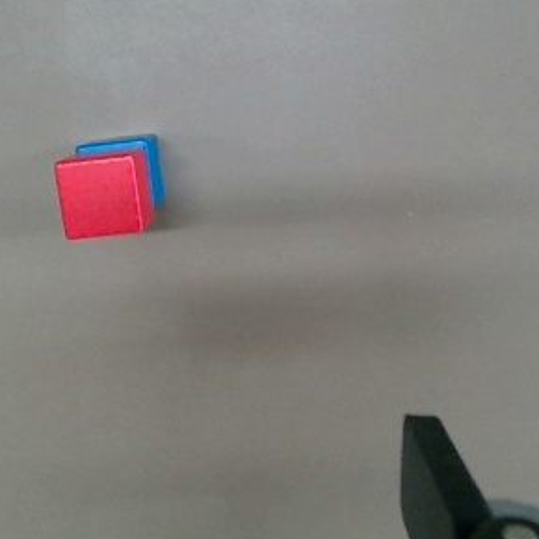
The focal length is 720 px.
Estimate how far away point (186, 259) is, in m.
0.541
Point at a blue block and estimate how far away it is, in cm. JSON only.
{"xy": [155, 170], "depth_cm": 50.4}
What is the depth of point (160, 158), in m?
0.532
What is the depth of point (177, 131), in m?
0.529
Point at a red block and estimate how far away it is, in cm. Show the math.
Position in the image: (105, 197)
Edge pixels: (59, 200), (150, 188)
Size in the image = sqrt((150 - 59)^2 + (200 - 188)^2) = 92 px
Actual size ≈ 5.5 cm
Depth = focal length * actual size / size in the image = 720 * 5.5 / 92 = 43.0 cm
